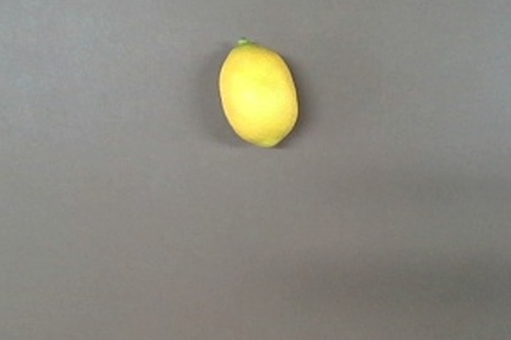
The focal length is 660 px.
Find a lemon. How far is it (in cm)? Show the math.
Position in the image: (258, 92)
Endpoints: (258, 46), (258, 144)
Size in the image = 144 − 46 = 98 px
Physical size ≈ 8.1 cm
Depth = focal length × physical size ÷ size in the image = 660 × 8.1 ÷ 98 = 54.6 cm
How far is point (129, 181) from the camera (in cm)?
60.2
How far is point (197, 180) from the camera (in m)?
0.600
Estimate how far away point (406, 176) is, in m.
0.594
